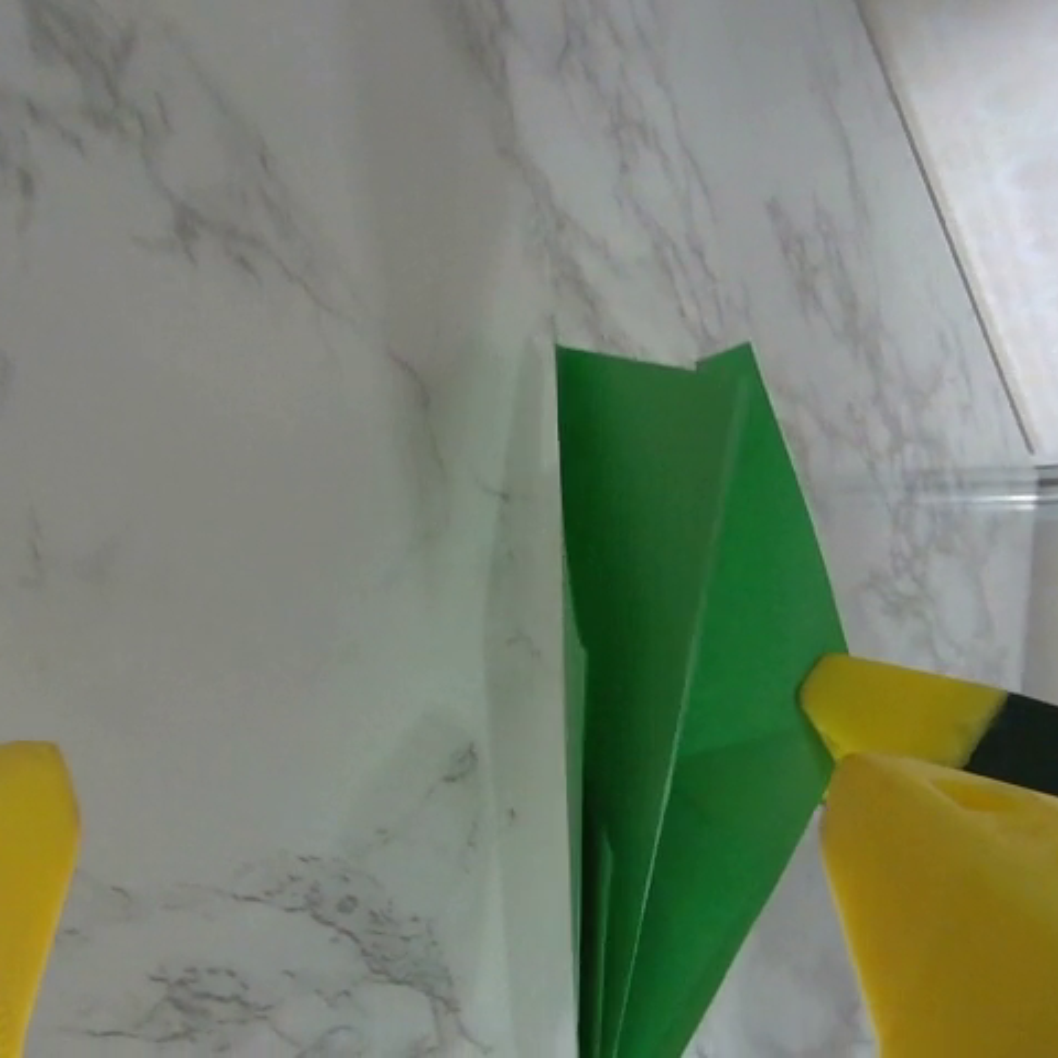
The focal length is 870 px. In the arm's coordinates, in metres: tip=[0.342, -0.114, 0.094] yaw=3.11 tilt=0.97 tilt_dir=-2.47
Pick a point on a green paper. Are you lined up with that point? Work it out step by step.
Green paper: at (704, 616)
Where the gripper would land, going straight down: (97, 706)
Offset right in the picture ≈ 0.118 m
Offset up in the picture ≈ 0.015 m
Picture right, in the arm's axes = (cos(yaw), sin(yaw)) = (cos(3.11), sin(3.11)) = (-1.000, 0.032)
Picture up, in the arm's axes = (-sin(yaw), cos(yaw)) = (-0.032, -1.000)
Move = offset right × picture right + offset up × picture up = 0.118 × (-1.000, 0.032) + 0.015 × (-0.032, -1.000) = (-0.118, -0.011) m
Target = tip + move = (0.342, -0.114) + (-0.118, -0.011) = (0.224, -0.125) m
Length of the move = √((-0.118)² + (-0.011)²) = 0.119 m
Lined up (within 0.02 m)? 0.119 ≥ 0.02, so no
